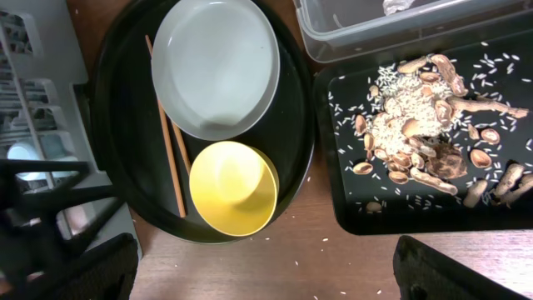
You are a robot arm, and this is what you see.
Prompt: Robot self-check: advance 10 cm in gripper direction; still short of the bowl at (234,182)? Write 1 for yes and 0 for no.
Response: 1

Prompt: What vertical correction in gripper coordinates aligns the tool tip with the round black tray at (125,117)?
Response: Down by 6.2 cm.

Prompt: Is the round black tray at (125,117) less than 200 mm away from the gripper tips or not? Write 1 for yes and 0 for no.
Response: 0

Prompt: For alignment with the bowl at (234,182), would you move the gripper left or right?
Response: Left.

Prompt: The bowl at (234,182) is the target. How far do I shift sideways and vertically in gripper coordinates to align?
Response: Left by 4.3 cm and down by 12.7 cm.

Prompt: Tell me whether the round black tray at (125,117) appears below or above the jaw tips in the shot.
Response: Above.

